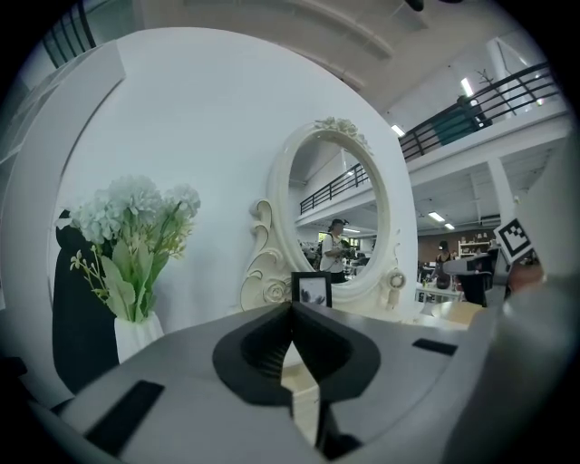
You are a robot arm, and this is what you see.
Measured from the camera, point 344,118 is 51.8 centimeters away.
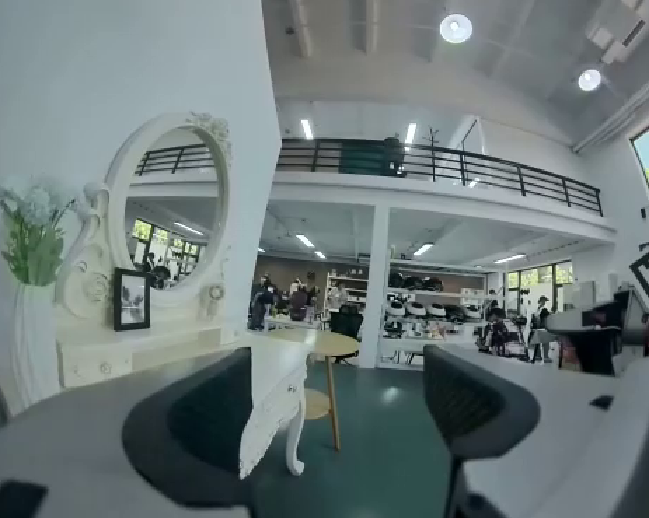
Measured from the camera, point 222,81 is 65.8 centimeters away.
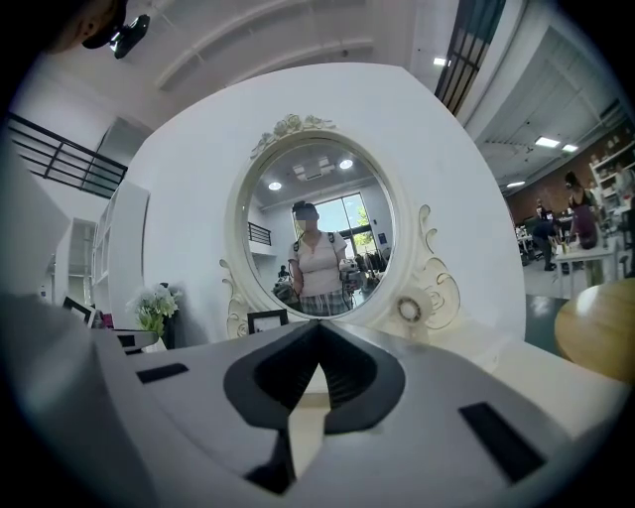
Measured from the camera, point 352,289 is 39.0 centimeters away.
